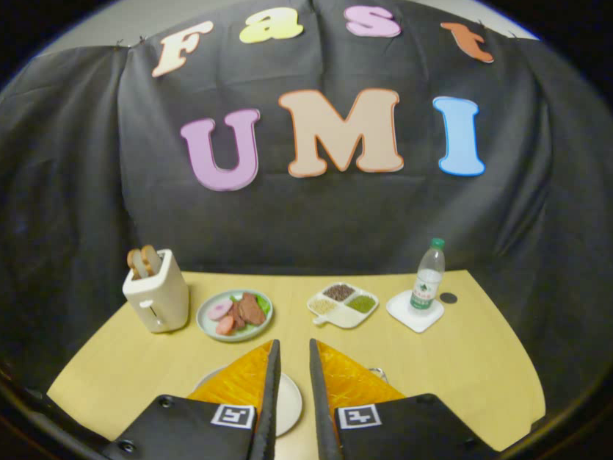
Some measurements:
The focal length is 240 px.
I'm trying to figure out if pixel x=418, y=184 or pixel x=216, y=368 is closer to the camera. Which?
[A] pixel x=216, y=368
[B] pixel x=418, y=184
A
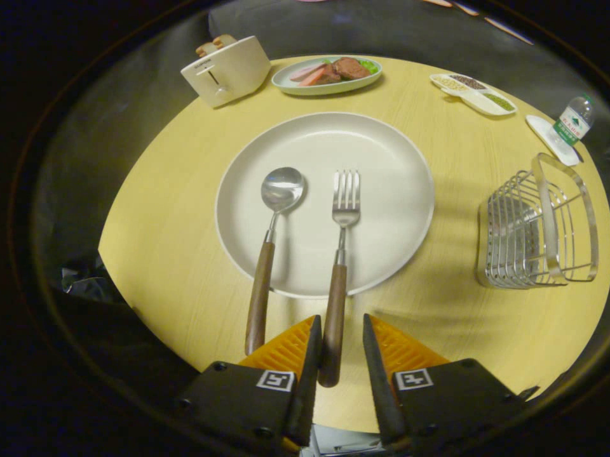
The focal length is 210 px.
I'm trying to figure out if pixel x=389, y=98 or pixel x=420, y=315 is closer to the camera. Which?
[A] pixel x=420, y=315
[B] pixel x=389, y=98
A
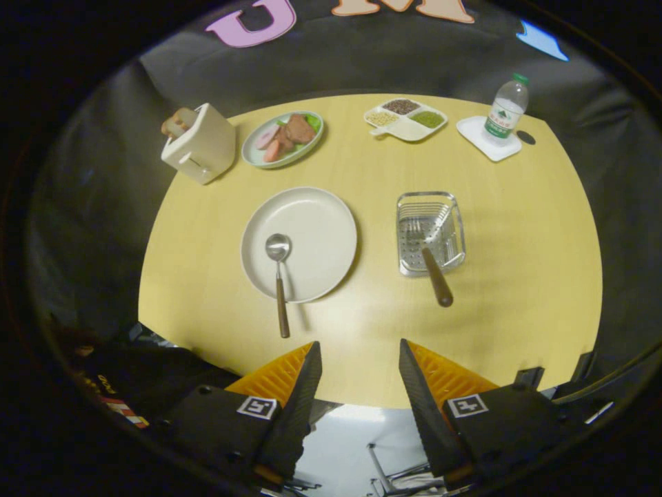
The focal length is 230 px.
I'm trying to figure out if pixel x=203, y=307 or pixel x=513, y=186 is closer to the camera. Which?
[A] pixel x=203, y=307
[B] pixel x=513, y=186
B
